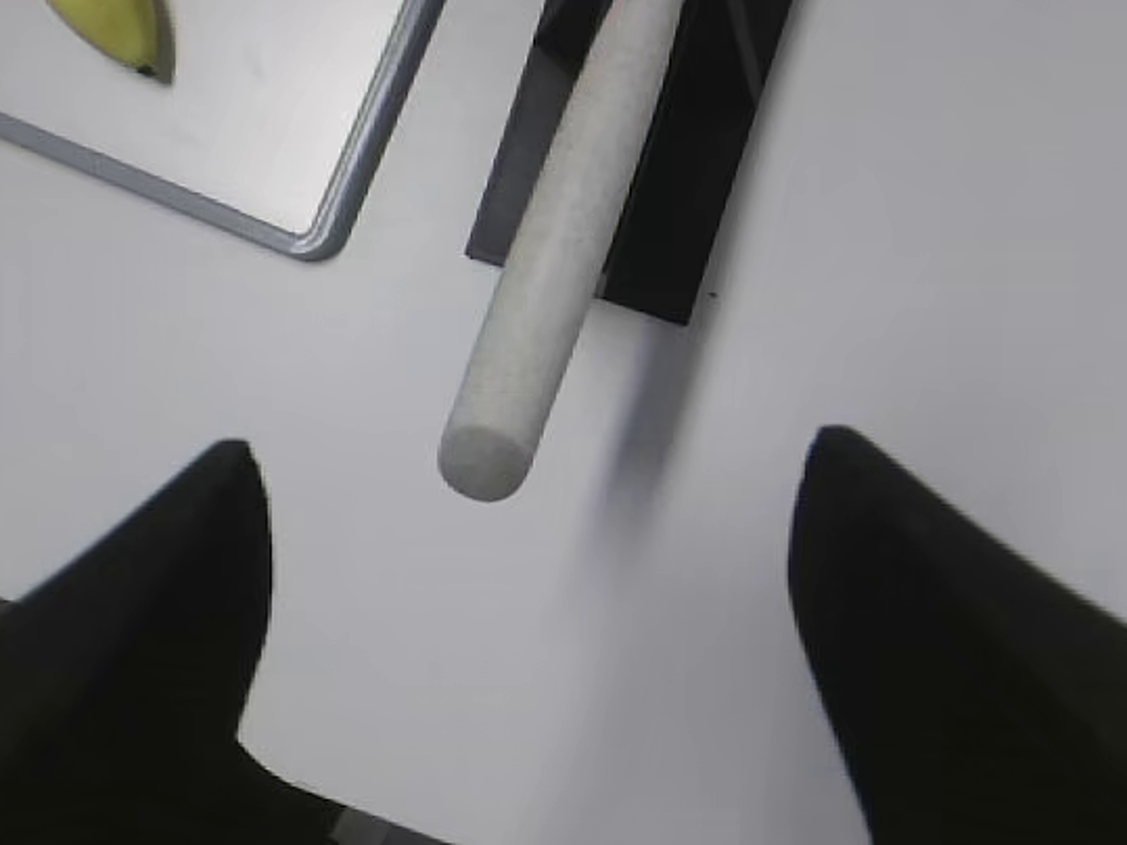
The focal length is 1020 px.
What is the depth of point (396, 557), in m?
0.345
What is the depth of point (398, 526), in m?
0.346
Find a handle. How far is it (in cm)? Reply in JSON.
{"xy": [561, 249], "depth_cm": 19.9}
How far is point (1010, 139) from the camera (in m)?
0.339
